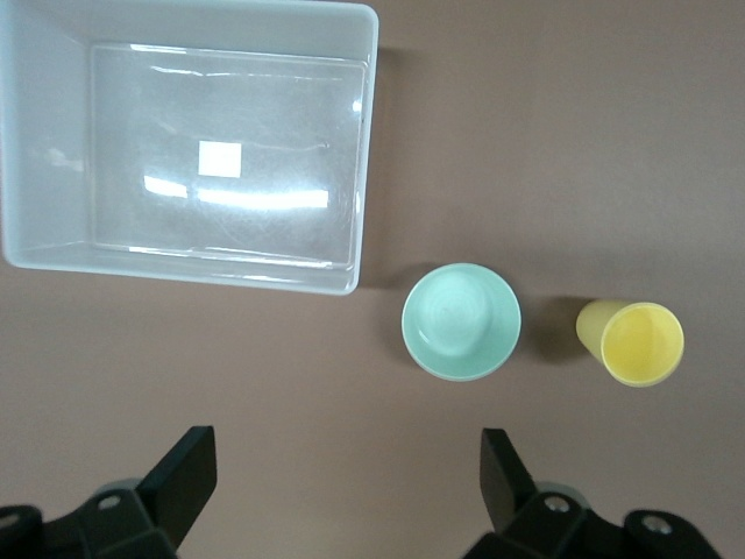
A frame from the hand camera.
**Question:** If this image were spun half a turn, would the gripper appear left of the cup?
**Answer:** no

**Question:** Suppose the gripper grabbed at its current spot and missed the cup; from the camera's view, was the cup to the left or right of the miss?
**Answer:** right

